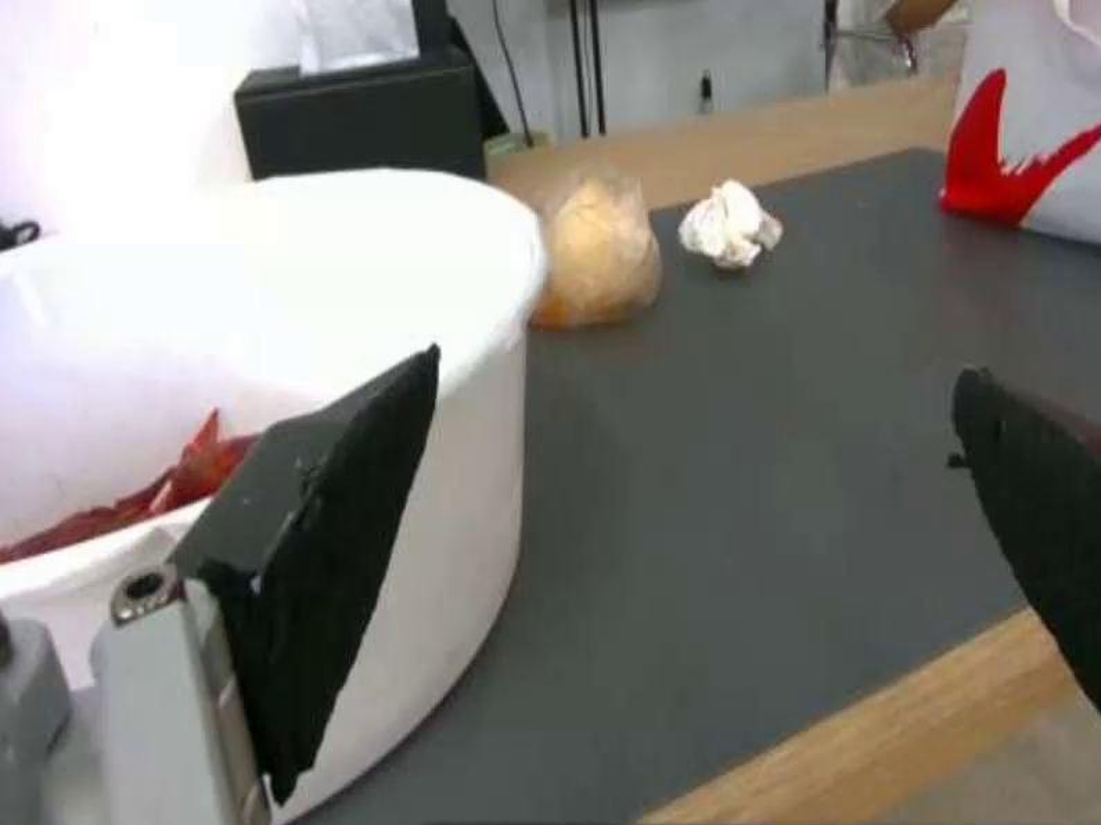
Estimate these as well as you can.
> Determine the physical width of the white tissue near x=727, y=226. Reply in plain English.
The estimated width of the white tissue near x=727, y=226 is 2.1 inches.
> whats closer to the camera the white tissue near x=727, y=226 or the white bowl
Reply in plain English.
Of the two, the white tissue near x=727, y=226 and the white bowl, the one nearest the camera is the white bowl.
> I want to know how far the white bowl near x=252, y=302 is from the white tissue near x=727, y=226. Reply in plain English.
distance from the white bowl near x=252, y=302 to the white tissue near x=727, y=226 is roughly 10.9 inches
